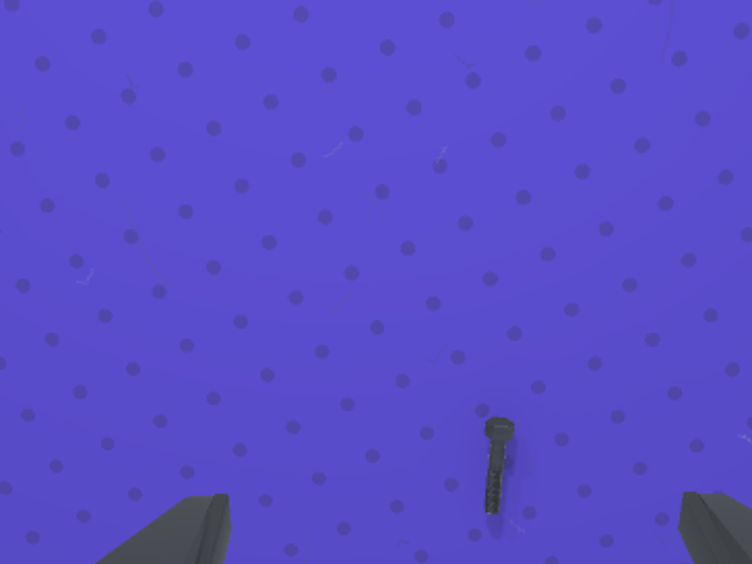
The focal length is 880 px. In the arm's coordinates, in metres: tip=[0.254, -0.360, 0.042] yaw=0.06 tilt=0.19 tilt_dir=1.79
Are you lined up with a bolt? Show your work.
Bolt: pixel (498, 441)
Going straight down, the gripper lands at: (445, 409)
Offset right in the image: about 0.010 m
Offset up in the image: about -0.005 m
Image right, in the arm's axes = (cos(yaw), sin(yaw)) = (cos(0.06), sin(0.06)) = (0.998, 0.060)
Image up, in the arm's axes = (-sin(yaw), cos(yaw)) = (-0.060, 0.998)
Move = offset right * image right + offset up * image up = 0.010 * (0.998, 0.060) + (-0.005) * (-0.060, 0.998) = (0.010, -0.004) m
Goal = tip + move = (0.254, -0.360) + (0.010, -0.004) = (0.264, -0.364) m
Distance to move = sqrt(0.010^2 + (-0.004)^2) = 0.011 m
Lined up (within 0.02 m)? 0.011 < 0.02, so yes
